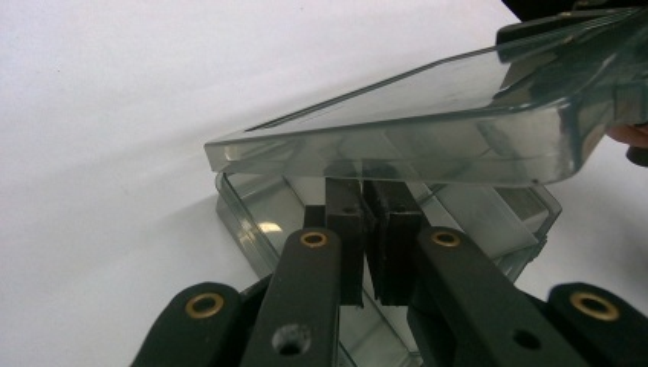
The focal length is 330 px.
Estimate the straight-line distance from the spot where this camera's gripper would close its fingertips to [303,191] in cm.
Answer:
9.2

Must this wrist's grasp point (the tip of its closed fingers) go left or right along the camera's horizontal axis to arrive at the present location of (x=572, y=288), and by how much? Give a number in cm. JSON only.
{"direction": "right", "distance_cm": 3.6}

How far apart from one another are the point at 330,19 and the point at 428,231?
11.00 inches

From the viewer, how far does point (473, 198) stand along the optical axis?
22.2cm

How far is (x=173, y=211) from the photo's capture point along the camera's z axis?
0.170 meters

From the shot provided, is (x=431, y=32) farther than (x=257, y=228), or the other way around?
(x=431, y=32)

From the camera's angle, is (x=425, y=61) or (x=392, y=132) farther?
(x=425, y=61)

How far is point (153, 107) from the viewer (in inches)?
7.62

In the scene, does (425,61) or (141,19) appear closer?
(141,19)

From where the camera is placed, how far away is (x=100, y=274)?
146 mm

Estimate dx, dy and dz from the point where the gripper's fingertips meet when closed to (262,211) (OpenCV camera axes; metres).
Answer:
(-0.045, 0.014, 0.078)

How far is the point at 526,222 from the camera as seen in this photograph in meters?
0.211

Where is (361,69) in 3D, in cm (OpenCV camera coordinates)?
(3.2, -9.9, 28.7)

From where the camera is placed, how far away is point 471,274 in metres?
0.063

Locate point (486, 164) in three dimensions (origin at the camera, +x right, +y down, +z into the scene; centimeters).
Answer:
(3.1, -0.4, 6.3)

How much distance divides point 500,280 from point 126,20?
255mm

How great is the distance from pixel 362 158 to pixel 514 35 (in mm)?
208

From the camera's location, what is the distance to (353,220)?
8.0 centimetres

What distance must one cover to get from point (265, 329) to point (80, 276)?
13.4cm

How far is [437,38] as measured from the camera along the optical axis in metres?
0.363

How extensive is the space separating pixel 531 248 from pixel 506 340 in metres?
0.184

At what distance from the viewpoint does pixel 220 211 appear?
0.571 ft

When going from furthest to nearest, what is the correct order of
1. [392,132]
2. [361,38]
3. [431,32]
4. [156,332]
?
[431,32]
[361,38]
[392,132]
[156,332]

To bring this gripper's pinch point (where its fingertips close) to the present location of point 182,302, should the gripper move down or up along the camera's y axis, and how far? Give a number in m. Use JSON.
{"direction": "down", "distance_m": 0.019}

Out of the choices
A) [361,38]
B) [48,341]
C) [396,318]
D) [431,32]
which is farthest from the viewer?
[431,32]

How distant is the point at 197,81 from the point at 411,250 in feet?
0.616

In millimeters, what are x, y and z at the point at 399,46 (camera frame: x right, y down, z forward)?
(75, -136, 328)
